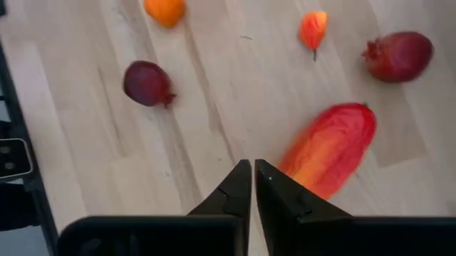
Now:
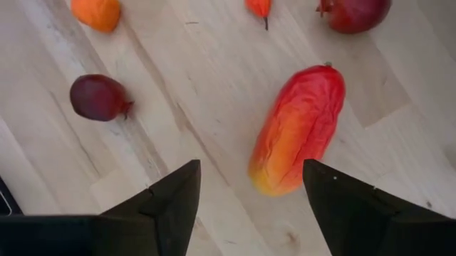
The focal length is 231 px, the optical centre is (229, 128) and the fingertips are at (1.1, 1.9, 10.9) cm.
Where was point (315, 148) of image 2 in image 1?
[339, 175]
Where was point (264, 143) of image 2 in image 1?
[294, 160]
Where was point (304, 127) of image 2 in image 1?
[334, 154]
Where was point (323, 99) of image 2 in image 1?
[356, 133]
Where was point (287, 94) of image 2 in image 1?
[324, 121]
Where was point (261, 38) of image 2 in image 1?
[305, 66]
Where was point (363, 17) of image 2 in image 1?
[403, 71]
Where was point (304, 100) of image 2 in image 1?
[339, 131]
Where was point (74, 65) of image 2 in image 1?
[128, 49]
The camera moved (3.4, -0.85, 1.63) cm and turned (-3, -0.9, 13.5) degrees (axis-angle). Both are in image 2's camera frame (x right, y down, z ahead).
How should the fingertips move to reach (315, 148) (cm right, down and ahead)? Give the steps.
Same point in image 1: (339, 175)
Lens distortion: small
Without the rotation = (339, 175) rotated by (3, 0.9, -13.5) degrees = (349, 136)
Disparity in x = 349 − 315 = 34 px
Pixels from centre = 349 − 229 = 120 px
Depth = (focal length × move right − pixels from centre × move ahead) / disparity = (231 × 3.4 − 120 × 1.63) / 34 = (785.4 − 195.6) / 34 = 589.8 / 34 = 17.3 cm
Right of the camera = (x − centre x) × depth / focal length = (315 − 229) × 17.3 / 231 = 6.4 cm
Down from the camera = (y − centre y) × depth / focal length = (148 − 128) × 17.3 / 231 = 1.5 cm
From the fingertips = (right, down, depth) − fingertips = (6.4, 1.5, 17.3) − (1.1, 1.9, 10.9) = (5.3, -0.4, 6.4) cm
Between the fingers? no
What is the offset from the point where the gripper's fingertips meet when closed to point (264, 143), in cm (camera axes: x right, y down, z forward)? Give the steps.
Same point in image 1: (294, 160)
Lens distortion: small
Without the rotation = (294, 160) rotated by (3, 0.9, -13.5) degrees = (302, 132)
Disparity in x = 302 − 264 = 38 px
Pixels from centre = 302 − 229 = 73 px
Depth = (focal length × move right − pixels from centre × move ahead) / disparity = (231 × 3.4 − 73 × 1.63) / 38 = (785.4 − 118.99) / 38 = 666.41 / 38 = 17.5 cm
Right of the camera = (x − centre x) × depth / focal length = (264 − 229) × 17.5 / 231 = 2.7 cm
Down from the camera = (y − centre y) × depth / focal length = (143 − 128) × 17.5 / 231 = 1.1 cm
From the fingertips = (right, down, depth) − fingertips = (2.7, 1.1, 17.5) − (1.1, 1.9, 10.9) = (1.6, -0.8, 6.6) cm
Between the fingers? no
